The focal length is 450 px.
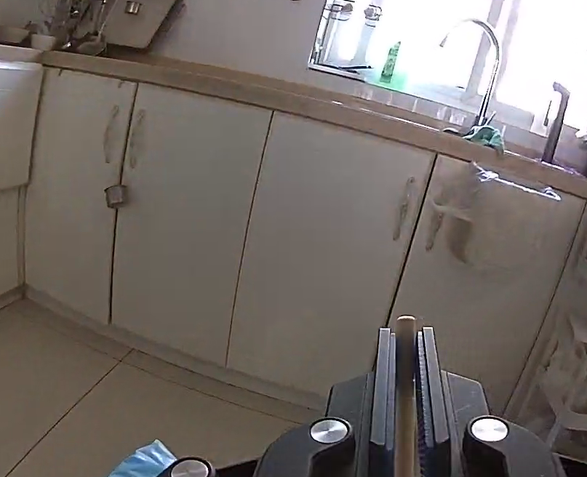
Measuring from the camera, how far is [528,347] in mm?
944

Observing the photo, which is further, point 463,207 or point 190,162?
point 190,162

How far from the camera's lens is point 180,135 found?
1.01m

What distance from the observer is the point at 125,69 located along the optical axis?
1010mm

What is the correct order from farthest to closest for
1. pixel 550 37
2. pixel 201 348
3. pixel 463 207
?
1. pixel 550 37
2. pixel 201 348
3. pixel 463 207

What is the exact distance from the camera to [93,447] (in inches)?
33.48

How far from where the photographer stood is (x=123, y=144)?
1049 millimetres

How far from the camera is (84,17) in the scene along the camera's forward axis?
4.587ft

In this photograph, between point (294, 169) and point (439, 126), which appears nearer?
point (294, 169)

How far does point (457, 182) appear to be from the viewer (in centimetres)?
85.6

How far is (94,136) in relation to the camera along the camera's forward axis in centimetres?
106.3

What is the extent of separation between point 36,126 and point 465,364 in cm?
131.4

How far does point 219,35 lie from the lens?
4.760ft

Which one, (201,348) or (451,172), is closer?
(451,172)

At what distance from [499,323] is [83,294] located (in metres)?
1.12

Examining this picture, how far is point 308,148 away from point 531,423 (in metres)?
0.80

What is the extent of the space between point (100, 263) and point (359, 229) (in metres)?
0.71

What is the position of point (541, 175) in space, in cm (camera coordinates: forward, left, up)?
(84.2, -52.4, 13.6)

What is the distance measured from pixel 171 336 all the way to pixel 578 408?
1002 mm

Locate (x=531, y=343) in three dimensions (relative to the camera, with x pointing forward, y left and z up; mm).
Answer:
(940, -558, -259)

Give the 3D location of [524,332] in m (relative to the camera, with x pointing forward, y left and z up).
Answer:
(0.937, -0.536, -0.229)

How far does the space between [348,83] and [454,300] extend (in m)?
0.83

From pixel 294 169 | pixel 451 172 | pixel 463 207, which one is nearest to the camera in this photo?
pixel 463 207
